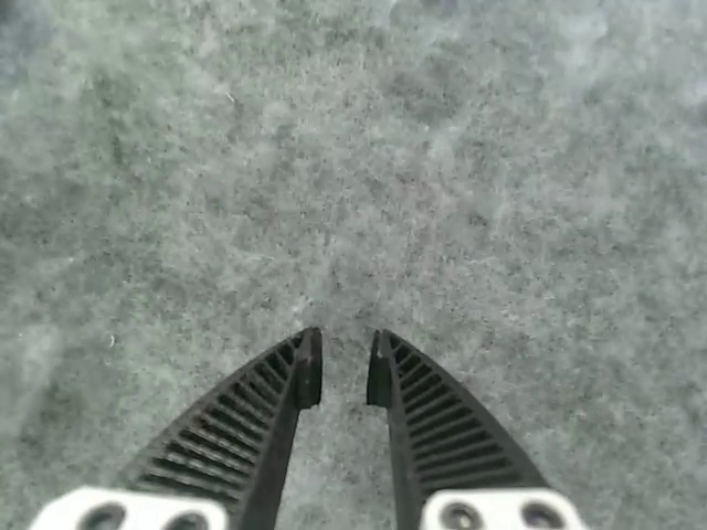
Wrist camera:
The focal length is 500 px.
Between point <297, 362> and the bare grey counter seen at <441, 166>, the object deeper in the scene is the bare grey counter seen at <441, 166>.
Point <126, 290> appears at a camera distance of 14.3 cm.
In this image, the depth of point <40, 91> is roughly 15.1 cm.
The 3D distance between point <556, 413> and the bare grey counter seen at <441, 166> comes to 7.8 cm.
